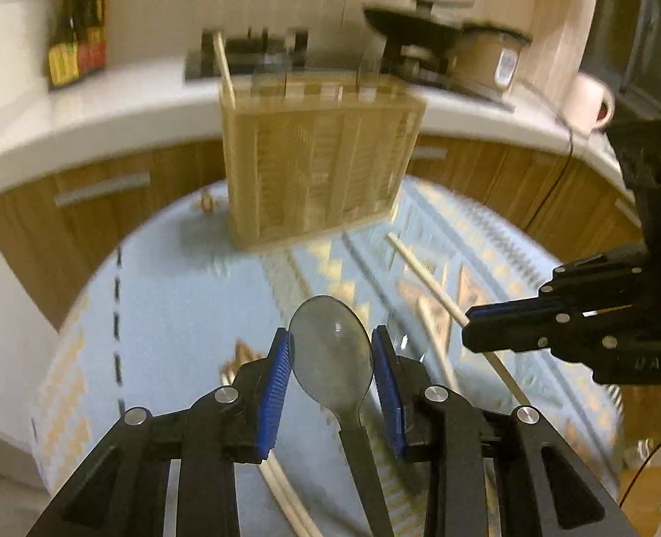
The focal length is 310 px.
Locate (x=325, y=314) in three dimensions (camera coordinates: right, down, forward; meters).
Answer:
(-0.002, 0.020, 0.132)

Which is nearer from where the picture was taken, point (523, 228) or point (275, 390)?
point (275, 390)

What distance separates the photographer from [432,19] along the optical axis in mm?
471

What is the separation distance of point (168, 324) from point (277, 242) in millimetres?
126

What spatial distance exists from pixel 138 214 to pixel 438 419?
1.343 feet

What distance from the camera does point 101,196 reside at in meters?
0.301

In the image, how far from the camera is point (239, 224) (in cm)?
26.2

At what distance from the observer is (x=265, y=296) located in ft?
0.830

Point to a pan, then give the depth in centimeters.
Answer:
(414, 25), 50.6 centimeters

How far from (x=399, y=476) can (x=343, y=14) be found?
1049mm

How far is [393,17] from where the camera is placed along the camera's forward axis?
50.7 centimetres

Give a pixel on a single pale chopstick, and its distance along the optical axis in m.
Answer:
(225, 70), 0.203 m

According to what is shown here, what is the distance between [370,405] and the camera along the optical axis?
20.1cm

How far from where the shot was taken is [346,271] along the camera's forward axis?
0.283 metres

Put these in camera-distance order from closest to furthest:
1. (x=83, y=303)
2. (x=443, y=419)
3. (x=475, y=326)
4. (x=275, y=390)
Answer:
1. (x=443, y=419)
2. (x=275, y=390)
3. (x=475, y=326)
4. (x=83, y=303)

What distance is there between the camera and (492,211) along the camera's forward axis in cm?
72.4

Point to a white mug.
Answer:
[594,100]

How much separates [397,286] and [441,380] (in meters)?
0.096

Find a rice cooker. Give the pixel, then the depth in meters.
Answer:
[494,55], 0.700 meters

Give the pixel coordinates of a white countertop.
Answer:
(134, 105)

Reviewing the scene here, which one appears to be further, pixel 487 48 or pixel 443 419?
pixel 487 48

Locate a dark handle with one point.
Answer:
[366,479]

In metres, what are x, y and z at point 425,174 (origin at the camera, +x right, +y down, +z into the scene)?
(0.172, -0.170, 0.524)
